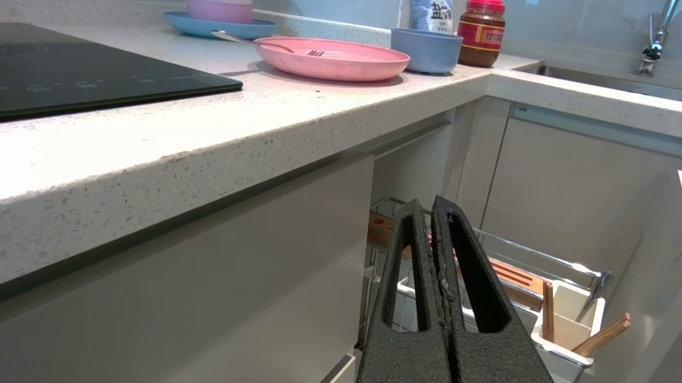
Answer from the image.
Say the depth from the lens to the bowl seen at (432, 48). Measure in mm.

Close to 586 millimeters.

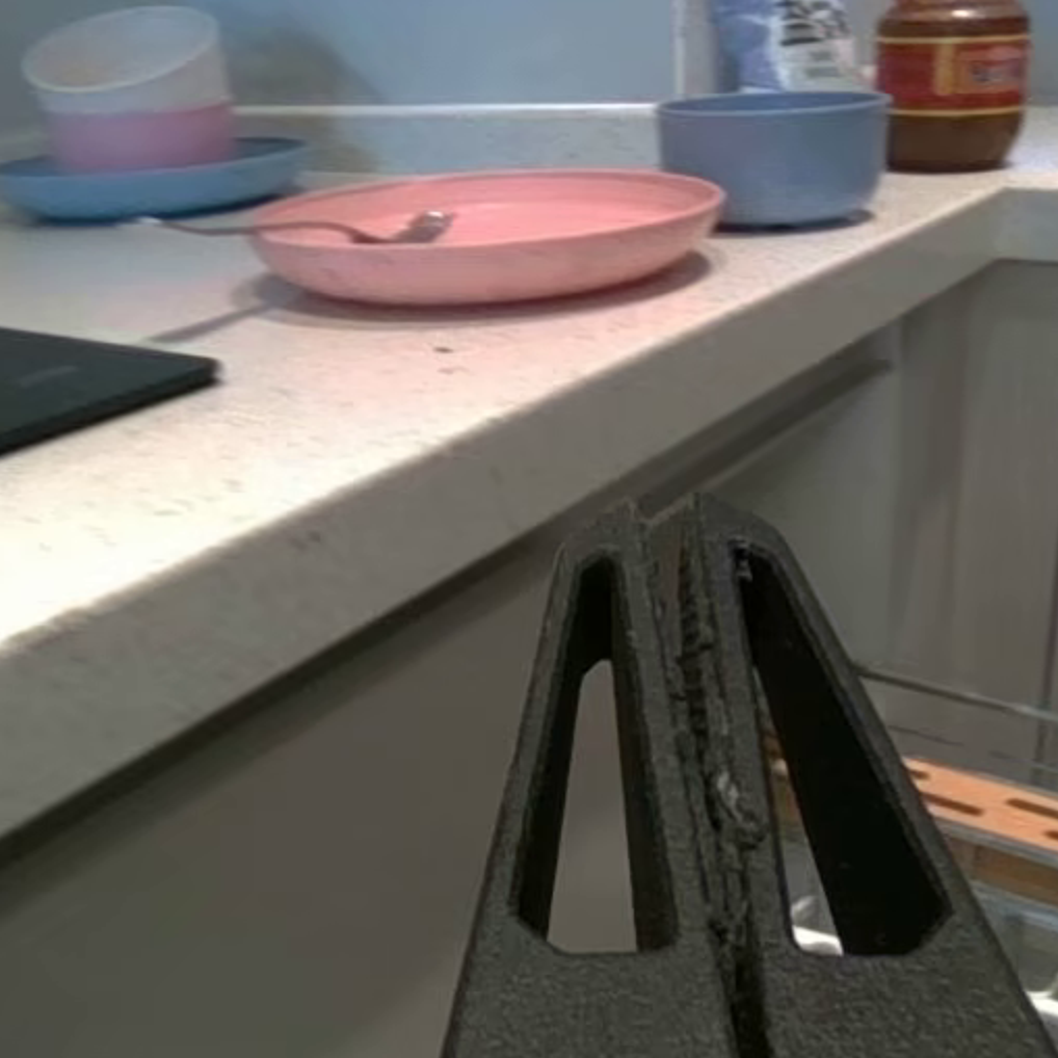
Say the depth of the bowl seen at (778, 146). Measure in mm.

Close to 616 millimeters.

